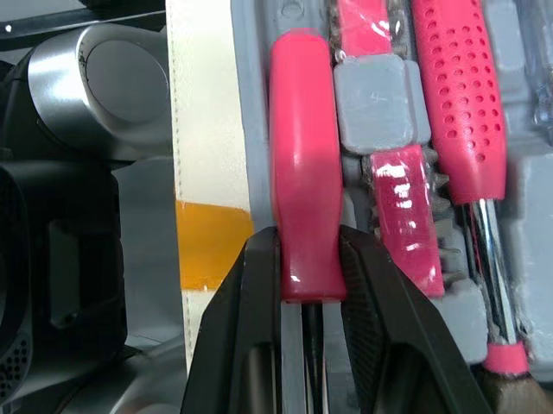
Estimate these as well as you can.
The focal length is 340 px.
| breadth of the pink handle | 20 mm. |
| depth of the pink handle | 95 mm. |
